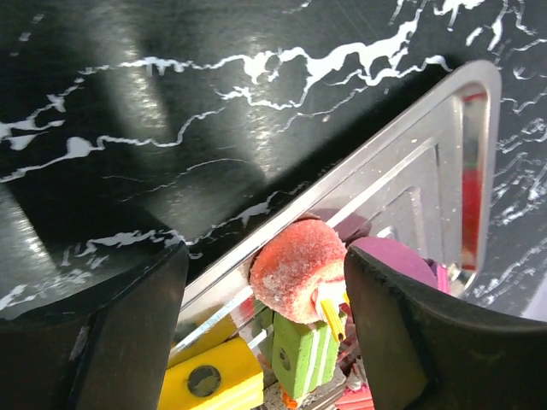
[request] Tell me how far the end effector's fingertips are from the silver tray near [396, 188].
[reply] approximately 10.4cm
